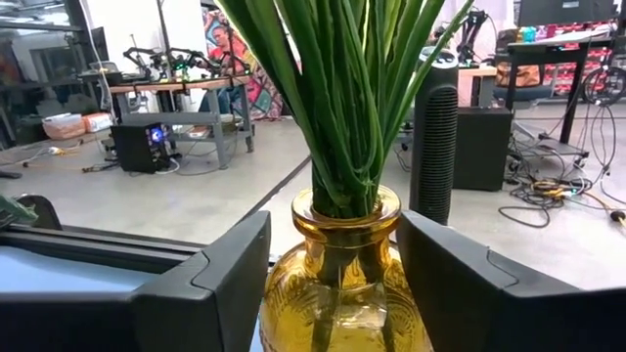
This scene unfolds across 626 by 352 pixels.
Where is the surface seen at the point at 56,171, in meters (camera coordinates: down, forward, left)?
(-0.011, 3.255, 2.631)

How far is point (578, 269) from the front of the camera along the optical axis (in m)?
1.45

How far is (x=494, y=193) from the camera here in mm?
2212

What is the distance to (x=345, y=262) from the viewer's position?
0.09 metres

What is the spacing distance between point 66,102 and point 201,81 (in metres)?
2.77

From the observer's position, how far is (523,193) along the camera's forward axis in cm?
217.5

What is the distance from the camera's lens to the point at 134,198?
2.49 metres

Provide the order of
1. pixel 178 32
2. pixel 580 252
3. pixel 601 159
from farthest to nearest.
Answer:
pixel 178 32 → pixel 601 159 → pixel 580 252

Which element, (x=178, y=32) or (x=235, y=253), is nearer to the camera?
(x=235, y=253)

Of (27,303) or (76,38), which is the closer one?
(27,303)

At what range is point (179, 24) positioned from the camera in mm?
3801

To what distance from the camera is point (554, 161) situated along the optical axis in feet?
8.39

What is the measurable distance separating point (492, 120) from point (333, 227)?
235.4 centimetres

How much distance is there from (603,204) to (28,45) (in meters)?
5.96

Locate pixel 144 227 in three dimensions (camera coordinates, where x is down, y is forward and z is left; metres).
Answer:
(0.355, 2.059, 1.083)

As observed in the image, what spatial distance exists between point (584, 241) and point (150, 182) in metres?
3.09

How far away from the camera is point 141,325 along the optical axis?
3.6 centimetres

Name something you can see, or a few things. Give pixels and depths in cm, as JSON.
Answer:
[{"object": "yellow vase", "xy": [333, 285], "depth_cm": 9.6}]
